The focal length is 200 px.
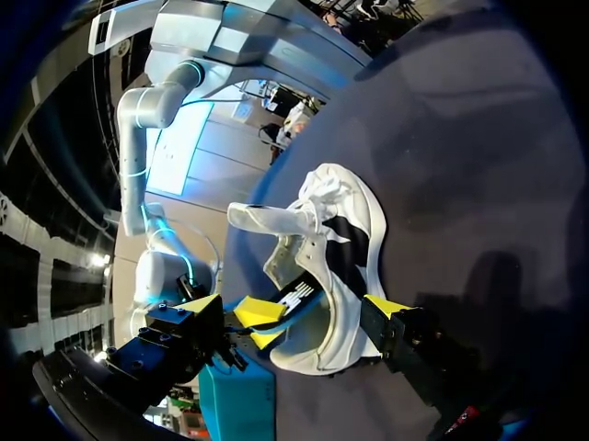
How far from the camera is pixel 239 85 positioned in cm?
207.6

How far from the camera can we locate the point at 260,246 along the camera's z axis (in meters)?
0.577

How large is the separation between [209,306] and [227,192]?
2.420 metres

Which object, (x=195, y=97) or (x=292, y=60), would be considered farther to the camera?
(x=195, y=97)

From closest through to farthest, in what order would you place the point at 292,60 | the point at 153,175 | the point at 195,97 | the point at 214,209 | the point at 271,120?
the point at 292,60
the point at 195,97
the point at 153,175
the point at 214,209
the point at 271,120

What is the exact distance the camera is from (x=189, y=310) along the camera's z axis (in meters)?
0.075

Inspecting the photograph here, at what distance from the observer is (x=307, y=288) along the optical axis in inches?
6.76

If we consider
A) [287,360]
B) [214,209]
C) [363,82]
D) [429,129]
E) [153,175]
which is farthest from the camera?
[214,209]

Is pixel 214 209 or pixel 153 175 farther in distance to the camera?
pixel 214 209

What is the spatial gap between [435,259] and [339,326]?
120 millimetres

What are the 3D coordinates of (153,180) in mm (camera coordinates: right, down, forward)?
(-1445, -462, 1601)

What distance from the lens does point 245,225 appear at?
0.181 meters

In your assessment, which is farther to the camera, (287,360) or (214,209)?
(214,209)

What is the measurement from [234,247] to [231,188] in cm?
168.2

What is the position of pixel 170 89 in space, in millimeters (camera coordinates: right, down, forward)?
(-330, -367, 351)

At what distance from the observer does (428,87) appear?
0.180 m

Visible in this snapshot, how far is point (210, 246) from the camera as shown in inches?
81.28

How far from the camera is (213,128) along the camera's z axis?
242.7cm

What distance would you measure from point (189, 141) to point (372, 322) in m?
2.128

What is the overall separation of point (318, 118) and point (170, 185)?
5.983 ft

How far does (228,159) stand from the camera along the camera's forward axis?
247.4 centimetres

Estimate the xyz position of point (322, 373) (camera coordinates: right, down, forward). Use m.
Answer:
(0.030, 0.149, 0.152)

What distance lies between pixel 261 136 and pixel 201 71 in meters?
2.360
